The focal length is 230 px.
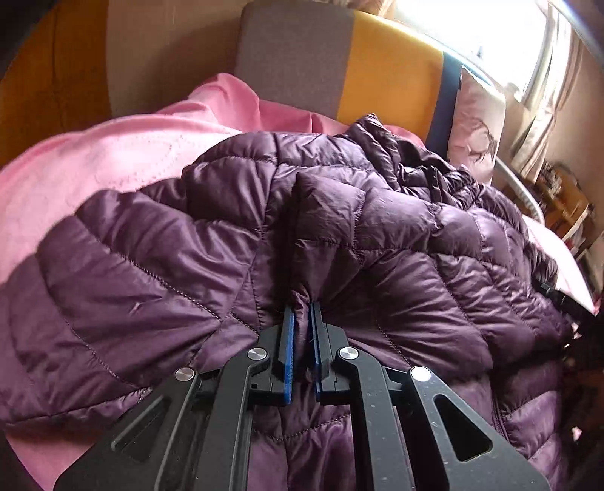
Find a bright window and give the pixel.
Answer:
(483, 34)

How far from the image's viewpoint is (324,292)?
121mm

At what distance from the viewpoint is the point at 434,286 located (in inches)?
4.72

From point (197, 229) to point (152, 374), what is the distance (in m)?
0.080

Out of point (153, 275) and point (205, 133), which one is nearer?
point (153, 275)

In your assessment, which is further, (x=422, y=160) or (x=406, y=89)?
(x=406, y=89)

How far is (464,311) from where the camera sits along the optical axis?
0.379 ft

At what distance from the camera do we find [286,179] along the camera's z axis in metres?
0.149

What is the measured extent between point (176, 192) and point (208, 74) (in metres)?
0.899

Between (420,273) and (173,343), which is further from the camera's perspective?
(420,273)

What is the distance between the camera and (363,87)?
2.131ft

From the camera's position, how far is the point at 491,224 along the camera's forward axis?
17.7 cm

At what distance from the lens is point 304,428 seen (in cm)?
8.5

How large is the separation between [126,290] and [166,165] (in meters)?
0.162

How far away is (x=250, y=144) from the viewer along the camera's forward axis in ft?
0.543

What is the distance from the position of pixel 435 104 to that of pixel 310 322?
98.9 centimetres

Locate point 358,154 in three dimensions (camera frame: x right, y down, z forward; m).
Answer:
(0.051, -0.088, 0.194)

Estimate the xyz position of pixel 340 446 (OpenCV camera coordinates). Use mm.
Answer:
(18, 90, 79)
